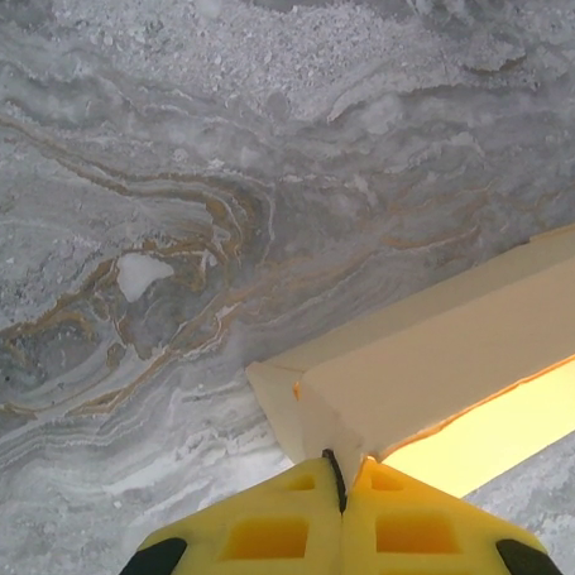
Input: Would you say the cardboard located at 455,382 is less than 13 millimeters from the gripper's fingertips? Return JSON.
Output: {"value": false}
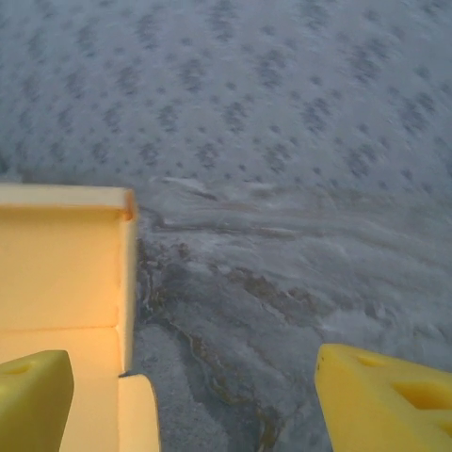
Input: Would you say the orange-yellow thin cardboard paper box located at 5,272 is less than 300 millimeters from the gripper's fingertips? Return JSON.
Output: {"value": true}
